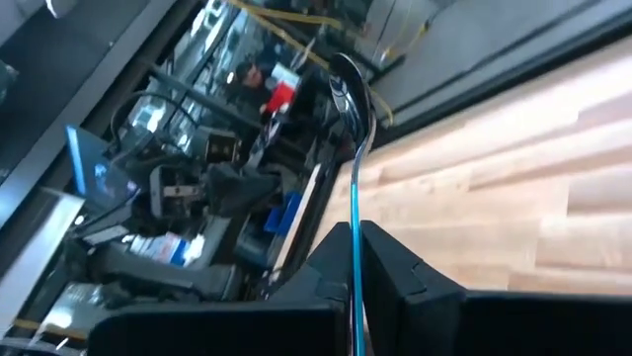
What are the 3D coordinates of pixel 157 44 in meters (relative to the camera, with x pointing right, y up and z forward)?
(-1.713, 1.403, 3.316)

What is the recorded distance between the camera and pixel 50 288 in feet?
8.92

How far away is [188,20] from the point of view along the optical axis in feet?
11.40

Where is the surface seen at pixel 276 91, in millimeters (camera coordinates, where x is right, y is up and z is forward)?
(-382, 749, 2764)

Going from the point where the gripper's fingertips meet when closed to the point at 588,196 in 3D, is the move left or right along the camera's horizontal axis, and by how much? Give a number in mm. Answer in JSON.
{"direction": "right", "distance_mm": 218}

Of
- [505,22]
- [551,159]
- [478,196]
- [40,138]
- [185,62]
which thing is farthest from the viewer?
[185,62]

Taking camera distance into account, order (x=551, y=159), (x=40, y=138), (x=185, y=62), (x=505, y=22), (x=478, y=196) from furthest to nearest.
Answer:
(x=185, y=62) → (x=40, y=138) → (x=505, y=22) → (x=478, y=196) → (x=551, y=159)

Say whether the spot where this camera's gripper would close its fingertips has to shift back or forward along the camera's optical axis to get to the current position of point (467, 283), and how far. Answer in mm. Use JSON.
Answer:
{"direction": "forward", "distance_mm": 222}

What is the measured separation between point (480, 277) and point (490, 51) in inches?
88.37

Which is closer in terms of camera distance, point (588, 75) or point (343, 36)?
point (588, 75)

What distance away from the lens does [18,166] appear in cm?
265.8

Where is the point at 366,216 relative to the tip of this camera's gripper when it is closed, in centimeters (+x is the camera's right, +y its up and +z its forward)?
(7.1, -4.9, 46.7)

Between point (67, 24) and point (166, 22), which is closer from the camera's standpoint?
point (67, 24)

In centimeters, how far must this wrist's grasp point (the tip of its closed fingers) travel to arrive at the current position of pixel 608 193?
26.9

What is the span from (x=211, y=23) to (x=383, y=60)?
1974 millimetres

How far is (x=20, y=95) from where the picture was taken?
2.66 m

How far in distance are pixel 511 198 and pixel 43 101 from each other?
11.888 ft

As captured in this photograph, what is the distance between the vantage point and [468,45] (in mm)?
2377

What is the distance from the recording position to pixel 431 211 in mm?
434

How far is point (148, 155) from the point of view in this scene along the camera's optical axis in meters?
0.40

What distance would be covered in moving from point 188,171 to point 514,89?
417mm

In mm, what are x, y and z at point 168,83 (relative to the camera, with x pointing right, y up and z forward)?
(-1621, 1003, 3369)

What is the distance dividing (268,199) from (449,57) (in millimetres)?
2619

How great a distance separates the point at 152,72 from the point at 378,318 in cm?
385.0

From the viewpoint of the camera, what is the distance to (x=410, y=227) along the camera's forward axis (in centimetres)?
45.4

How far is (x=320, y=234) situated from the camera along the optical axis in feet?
2.32
